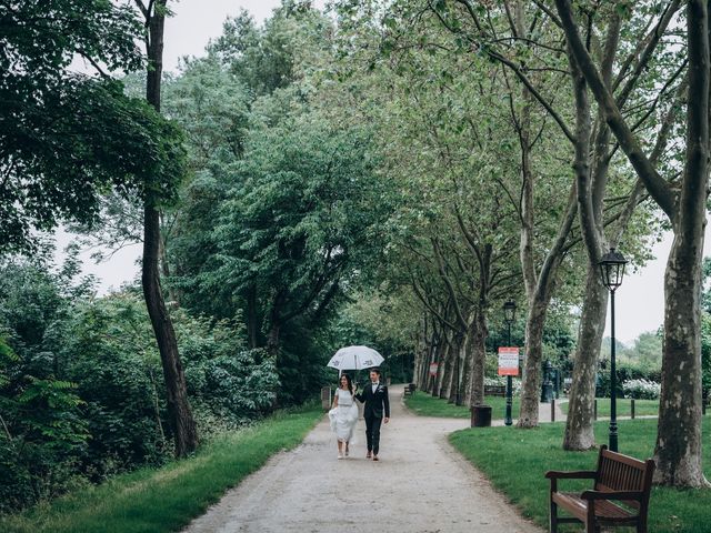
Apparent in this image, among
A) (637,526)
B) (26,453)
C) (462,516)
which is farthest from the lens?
(26,453)

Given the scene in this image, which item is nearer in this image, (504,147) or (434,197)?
(504,147)

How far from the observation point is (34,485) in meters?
14.7

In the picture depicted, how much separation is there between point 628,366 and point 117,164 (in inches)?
2175

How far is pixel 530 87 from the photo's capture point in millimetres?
13547

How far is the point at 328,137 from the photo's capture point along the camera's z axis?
28.9m

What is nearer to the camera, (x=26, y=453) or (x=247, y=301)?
(x=26, y=453)

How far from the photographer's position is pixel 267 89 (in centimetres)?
4094

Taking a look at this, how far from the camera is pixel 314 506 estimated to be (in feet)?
32.5

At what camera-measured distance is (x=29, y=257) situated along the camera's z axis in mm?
14086

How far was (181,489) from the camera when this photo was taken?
1048 centimetres

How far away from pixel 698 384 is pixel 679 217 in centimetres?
232

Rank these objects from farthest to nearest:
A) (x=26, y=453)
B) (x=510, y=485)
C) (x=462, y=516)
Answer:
(x=26, y=453), (x=510, y=485), (x=462, y=516)

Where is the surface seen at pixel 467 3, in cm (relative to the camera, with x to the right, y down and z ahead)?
(184, -433, 1241)

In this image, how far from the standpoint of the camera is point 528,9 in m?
18.9

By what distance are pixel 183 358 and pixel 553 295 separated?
1818cm

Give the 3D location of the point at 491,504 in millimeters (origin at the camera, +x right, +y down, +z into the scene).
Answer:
(1877, 3287, 10375)

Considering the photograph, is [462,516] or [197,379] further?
[197,379]

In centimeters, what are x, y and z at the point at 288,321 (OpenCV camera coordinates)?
(-308, 252, 3450)

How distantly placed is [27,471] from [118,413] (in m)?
6.61

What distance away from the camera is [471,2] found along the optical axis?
55.1 feet

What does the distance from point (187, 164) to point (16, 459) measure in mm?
6210

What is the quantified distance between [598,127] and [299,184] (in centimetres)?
1471
